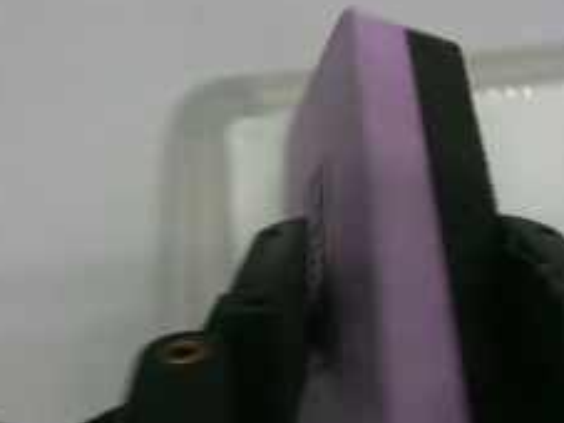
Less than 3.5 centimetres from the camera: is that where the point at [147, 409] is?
No
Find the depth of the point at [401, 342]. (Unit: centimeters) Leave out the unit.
7.3
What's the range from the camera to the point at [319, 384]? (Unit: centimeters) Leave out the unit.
8.7
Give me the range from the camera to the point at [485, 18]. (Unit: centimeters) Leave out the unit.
20.6
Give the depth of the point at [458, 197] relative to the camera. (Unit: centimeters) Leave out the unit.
8.5
